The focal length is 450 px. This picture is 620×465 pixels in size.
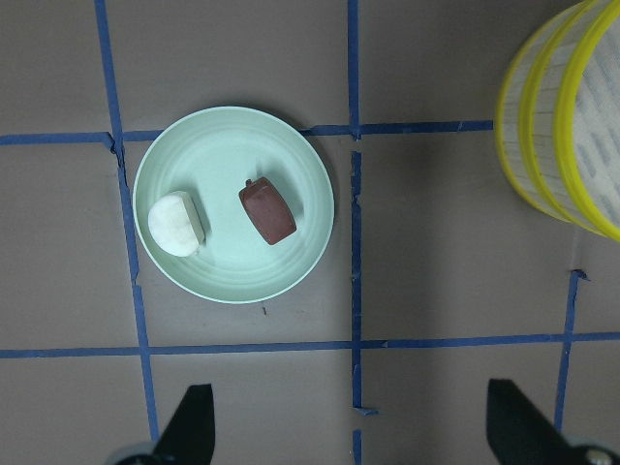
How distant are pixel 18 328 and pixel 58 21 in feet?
1.084

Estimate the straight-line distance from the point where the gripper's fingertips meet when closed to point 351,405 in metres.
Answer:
0.398

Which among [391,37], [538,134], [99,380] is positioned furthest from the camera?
[99,380]

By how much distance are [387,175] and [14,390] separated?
0.494 metres

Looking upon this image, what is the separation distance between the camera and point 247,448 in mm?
542

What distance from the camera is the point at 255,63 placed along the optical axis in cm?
43.9

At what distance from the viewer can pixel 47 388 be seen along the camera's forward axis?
1.711 feet

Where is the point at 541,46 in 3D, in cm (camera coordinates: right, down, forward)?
(19.8, -16.4, 38.9)

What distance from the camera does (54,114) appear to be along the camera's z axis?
448 millimetres

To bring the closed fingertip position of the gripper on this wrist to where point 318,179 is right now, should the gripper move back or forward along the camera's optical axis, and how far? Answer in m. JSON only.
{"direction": "forward", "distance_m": 0.289}

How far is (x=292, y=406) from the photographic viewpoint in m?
0.529

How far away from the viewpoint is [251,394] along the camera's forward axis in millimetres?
525

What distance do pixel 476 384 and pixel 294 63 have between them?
409mm

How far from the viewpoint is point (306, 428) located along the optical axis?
53.6 centimetres

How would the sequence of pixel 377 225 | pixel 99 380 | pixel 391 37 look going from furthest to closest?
pixel 99 380 > pixel 377 225 > pixel 391 37

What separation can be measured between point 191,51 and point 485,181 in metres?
0.323

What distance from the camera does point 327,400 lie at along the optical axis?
0.527 meters

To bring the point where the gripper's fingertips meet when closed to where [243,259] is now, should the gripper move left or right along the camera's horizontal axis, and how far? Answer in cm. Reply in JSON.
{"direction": "left", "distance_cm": 8.7}

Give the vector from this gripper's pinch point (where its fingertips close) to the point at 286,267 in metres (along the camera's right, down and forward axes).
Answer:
(-0.040, -0.022, 0.317)

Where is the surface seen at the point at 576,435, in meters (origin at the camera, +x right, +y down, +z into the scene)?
(0.320, 0.244, 0.541)

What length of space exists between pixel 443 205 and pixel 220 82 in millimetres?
259

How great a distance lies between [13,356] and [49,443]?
0.386 feet

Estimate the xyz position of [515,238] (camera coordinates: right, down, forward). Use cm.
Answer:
(21.8, 0.5, 48.2)

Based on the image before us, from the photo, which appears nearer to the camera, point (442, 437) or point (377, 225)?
point (377, 225)

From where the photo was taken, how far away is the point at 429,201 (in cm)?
47.2

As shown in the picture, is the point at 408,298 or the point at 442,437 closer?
the point at 408,298

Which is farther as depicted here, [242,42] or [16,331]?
[16,331]
